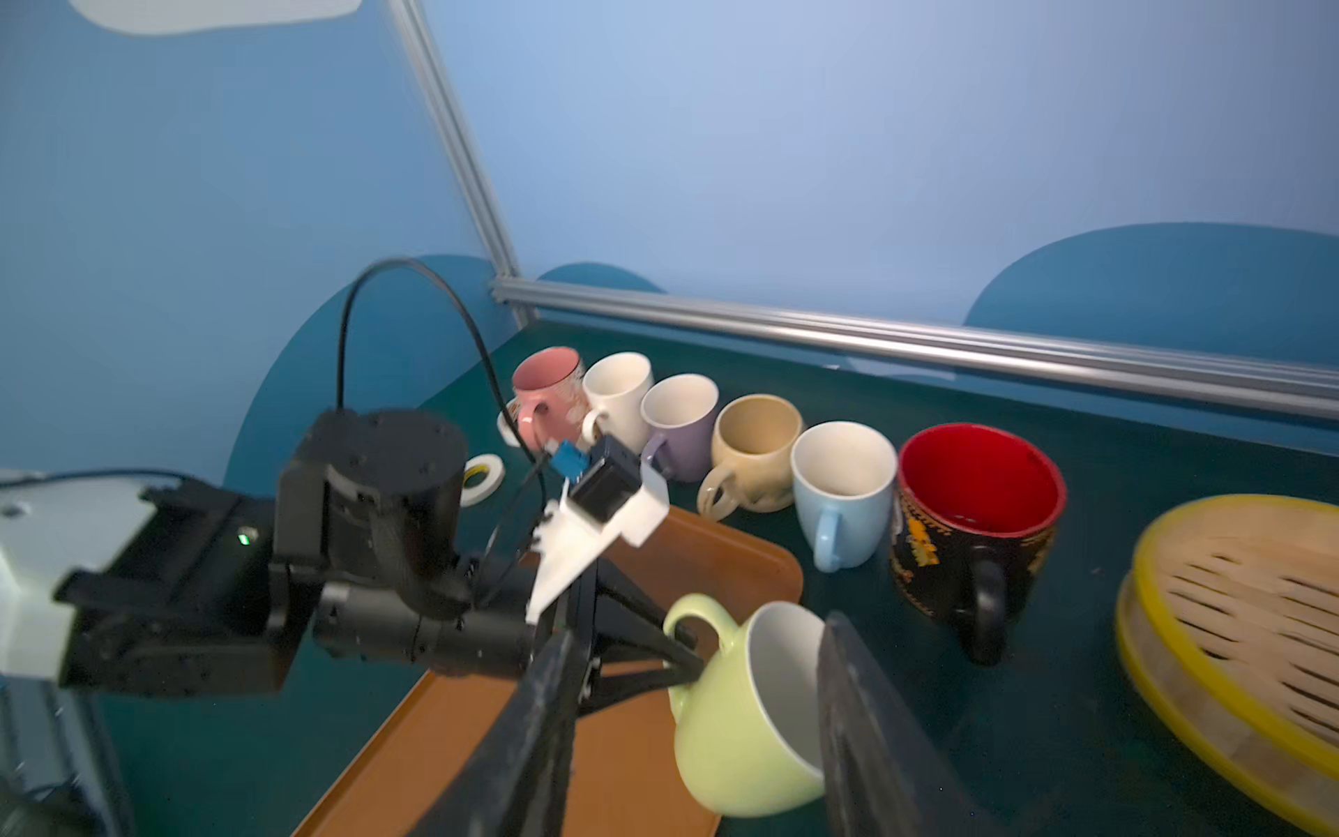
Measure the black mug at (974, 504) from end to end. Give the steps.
Physical size ≈ 14.7 cm
Edge pixels: (924, 612), (1007, 433)
Size in pixels = √((1007 − 924)² + (612 − 433)²) = 197 px
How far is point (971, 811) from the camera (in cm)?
5.7
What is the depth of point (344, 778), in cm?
36.2
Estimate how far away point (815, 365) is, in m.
0.660
